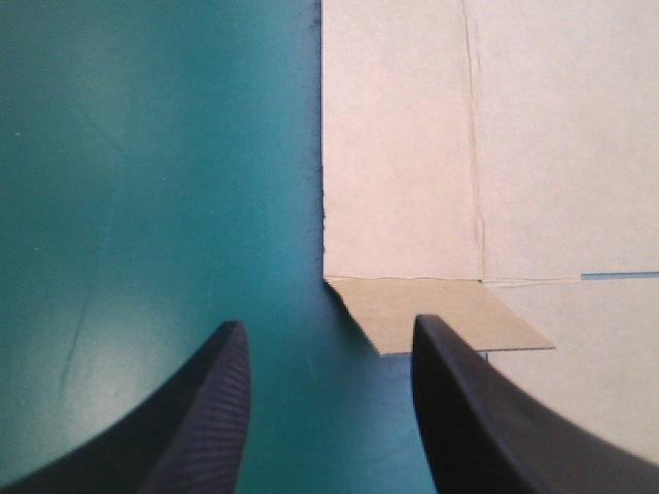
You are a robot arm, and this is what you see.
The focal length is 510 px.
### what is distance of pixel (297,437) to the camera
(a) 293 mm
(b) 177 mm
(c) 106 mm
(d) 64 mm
a

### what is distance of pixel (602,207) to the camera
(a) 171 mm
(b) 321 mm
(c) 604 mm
b

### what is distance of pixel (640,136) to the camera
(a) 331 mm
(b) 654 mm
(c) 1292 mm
a

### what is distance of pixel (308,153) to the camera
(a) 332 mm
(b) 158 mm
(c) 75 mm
a

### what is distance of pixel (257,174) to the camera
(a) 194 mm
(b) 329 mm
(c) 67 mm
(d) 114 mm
b

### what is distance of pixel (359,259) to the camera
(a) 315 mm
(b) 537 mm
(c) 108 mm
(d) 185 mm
a

